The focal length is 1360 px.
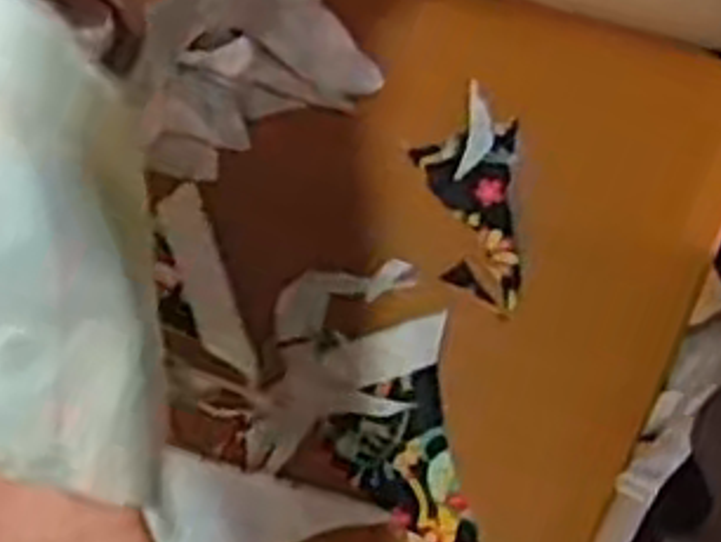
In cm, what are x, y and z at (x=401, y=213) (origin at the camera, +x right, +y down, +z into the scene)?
(1.8, -2.6, 61.8)

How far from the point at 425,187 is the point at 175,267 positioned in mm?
118

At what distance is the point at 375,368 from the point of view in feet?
1.97

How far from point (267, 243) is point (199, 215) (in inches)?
1.32

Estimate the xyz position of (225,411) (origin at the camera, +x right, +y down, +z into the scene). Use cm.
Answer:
(-5.9, 6.1, 59.2)

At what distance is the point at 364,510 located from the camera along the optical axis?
588 millimetres

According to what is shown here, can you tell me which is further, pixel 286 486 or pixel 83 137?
pixel 286 486

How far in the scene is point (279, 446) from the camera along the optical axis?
23.29 inches

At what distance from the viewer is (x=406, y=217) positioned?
617 millimetres

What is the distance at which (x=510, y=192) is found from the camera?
0.62 m

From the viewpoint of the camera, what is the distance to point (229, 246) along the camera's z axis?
608mm

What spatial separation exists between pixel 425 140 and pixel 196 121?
0.10 meters

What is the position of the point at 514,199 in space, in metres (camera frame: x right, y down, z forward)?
(0.068, -0.032, 0.617)

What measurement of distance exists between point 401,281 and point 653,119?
0.13m

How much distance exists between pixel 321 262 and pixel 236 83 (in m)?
0.09

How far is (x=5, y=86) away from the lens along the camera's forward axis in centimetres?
27.0

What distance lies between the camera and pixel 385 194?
2.032 feet

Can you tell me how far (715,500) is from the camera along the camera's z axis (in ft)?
1.38

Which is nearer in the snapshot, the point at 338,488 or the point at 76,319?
the point at 76,319

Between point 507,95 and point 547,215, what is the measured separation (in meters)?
0.06
